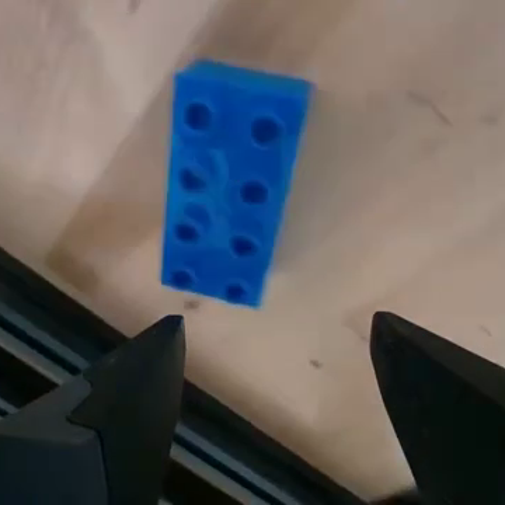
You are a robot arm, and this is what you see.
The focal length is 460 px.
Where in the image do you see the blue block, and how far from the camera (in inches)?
(x=232, y=183), 4.6 inches
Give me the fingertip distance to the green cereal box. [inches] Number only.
No green cereal box in this image
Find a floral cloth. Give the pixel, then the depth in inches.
Not in this picture
